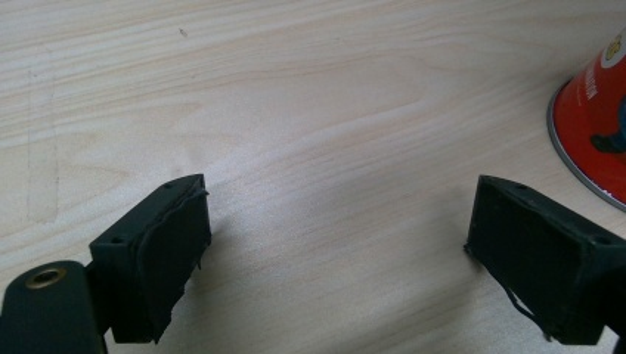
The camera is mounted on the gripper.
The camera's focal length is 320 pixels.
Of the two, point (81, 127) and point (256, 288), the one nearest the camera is point (256, 288).
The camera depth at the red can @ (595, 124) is 10 cm.
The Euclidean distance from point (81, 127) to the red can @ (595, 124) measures 18 cm.
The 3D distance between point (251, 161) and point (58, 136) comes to 8 cm.
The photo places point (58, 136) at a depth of 12 cm.
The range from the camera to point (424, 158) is 12 cm.
